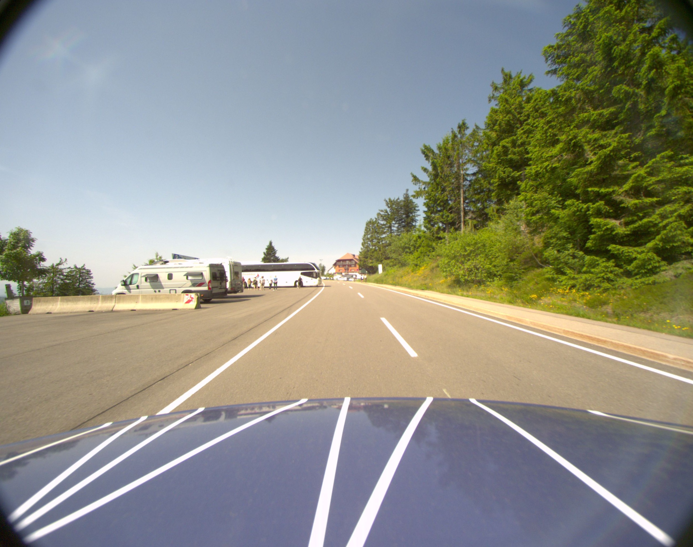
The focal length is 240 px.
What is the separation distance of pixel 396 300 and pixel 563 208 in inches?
365

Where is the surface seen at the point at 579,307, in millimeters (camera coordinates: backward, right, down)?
(-9433, 8988, 1191)

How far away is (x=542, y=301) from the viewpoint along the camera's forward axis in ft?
35.6

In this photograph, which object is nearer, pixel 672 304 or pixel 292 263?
pixel 672 304

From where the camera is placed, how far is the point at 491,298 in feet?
47.2

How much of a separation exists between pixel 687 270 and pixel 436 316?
7.88m

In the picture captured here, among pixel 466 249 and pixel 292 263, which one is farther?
pixel 292 263

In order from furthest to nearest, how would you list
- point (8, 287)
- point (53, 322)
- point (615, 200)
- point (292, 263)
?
point (292, 263) > point (8, 287) > point (53, 322) > point (615, 200)

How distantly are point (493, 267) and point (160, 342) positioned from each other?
61.7 ft

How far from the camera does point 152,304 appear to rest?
1230 cm

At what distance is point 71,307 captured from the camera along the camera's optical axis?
12259 mm

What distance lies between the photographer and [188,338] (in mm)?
6901

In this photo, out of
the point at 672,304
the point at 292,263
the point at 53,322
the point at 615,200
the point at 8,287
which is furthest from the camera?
the point at 292,263

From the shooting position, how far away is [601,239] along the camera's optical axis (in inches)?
380

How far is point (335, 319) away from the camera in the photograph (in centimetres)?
917

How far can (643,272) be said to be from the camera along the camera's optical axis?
845 centimetres

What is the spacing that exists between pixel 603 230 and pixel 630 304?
294cm

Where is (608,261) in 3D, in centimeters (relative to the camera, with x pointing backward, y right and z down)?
(-1009, 1079, -63)

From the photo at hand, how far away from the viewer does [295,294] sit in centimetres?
2147

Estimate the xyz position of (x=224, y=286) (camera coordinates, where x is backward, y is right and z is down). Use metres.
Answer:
(-16.11, -8.14, 0.68)

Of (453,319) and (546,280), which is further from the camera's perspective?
(546,280)

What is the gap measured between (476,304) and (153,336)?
12.9 meters

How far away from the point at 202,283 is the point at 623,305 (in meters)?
18.9
